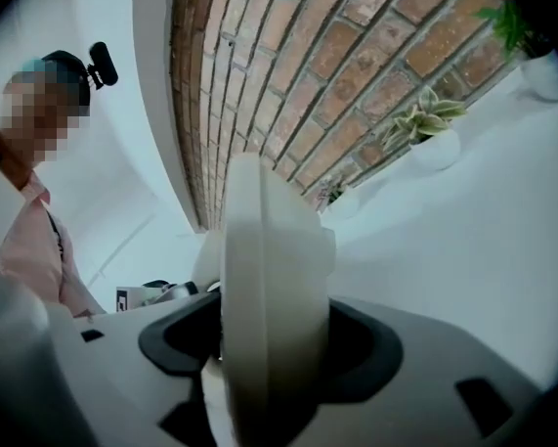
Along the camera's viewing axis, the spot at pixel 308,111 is twenty-five centimetres out.
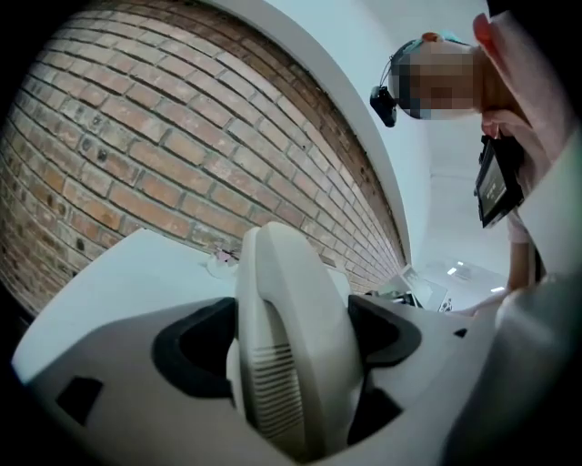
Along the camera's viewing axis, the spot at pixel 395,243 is one hundred twenty-four centimetres out.
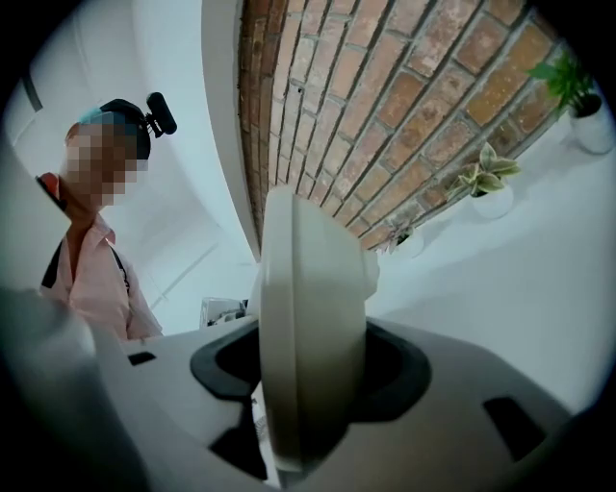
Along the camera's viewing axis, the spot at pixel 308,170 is forty-three centimetres out.
